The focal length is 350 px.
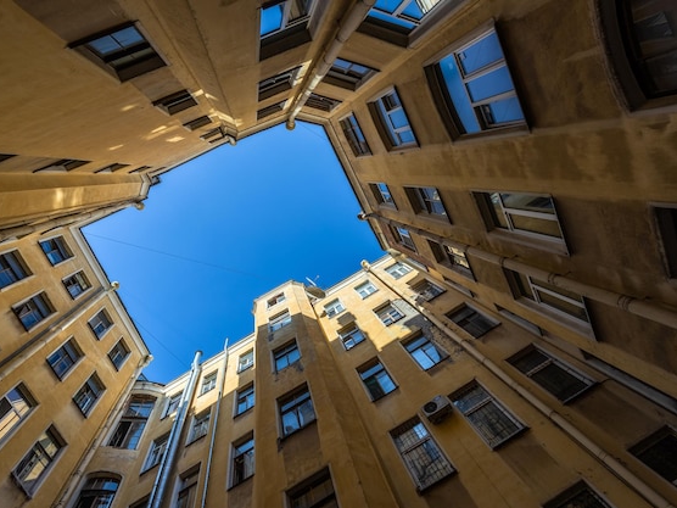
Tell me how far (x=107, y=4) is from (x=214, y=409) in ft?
56.1

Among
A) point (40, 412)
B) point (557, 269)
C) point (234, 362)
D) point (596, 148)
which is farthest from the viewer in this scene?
point (234, 362)

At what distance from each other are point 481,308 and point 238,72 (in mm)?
13285

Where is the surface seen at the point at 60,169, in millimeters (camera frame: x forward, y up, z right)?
(12654, 3147, -10444)

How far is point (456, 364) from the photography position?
13.2 metres

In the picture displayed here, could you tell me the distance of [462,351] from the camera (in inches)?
540

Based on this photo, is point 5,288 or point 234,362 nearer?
point 5,288

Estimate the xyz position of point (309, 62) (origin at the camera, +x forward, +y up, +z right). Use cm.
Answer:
(1230, 676, -103)

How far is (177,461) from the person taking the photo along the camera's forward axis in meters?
16.3

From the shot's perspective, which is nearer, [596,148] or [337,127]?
[596,148]

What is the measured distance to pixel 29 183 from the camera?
1125 cm

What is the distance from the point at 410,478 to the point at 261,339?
1089 cm

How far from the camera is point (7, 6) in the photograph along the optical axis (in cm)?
471

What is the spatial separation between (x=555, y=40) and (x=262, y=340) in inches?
664

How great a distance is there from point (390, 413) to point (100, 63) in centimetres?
1309

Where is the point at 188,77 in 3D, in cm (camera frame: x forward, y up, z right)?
(975, 502, -429)

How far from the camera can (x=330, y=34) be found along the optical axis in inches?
398

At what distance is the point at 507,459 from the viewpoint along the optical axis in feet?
30.7

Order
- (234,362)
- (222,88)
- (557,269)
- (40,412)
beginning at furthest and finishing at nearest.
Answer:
(234,362) → (40,412) → (222,88) → (557,269)

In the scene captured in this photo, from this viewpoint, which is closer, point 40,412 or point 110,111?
point 110,111

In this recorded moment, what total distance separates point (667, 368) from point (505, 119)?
6.10 metres

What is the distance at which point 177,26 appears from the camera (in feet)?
23.6

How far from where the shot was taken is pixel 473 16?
24.8ft
